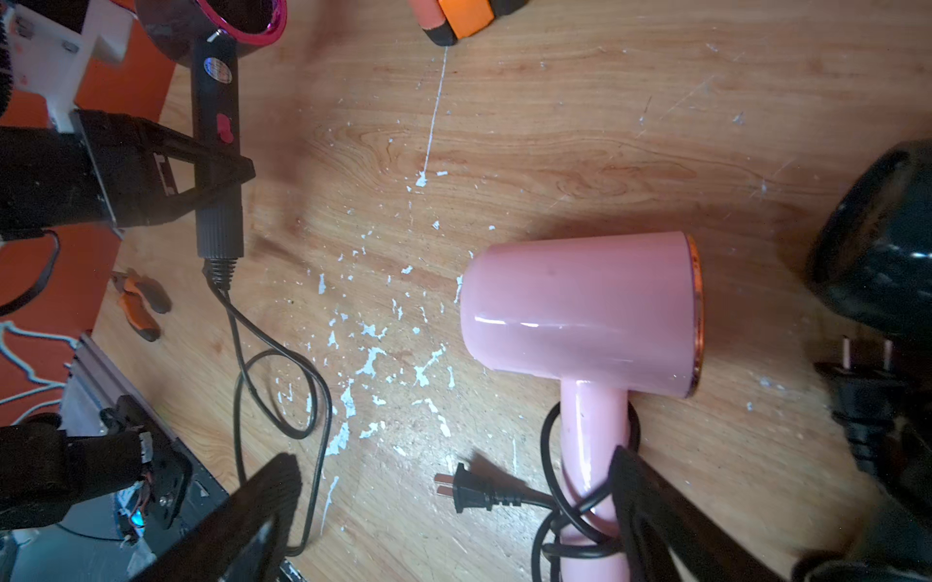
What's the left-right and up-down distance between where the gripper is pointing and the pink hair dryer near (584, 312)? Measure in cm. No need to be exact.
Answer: Needs 6 cm right and 1 cm up to point at the pink hair dryer near (584, 312).
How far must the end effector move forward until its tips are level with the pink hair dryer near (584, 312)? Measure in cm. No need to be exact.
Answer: I'd say 7 cm.
